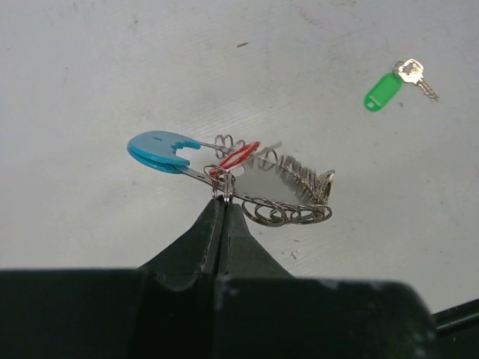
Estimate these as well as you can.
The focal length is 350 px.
If the camera pans steadily, which direction, right or left, makes the small silver key located at (409, 69) drop out of view soonest?
Left.
Which image direction, right or left, takes a centred tool away from the small silver key located at (409, 69)?
Left.
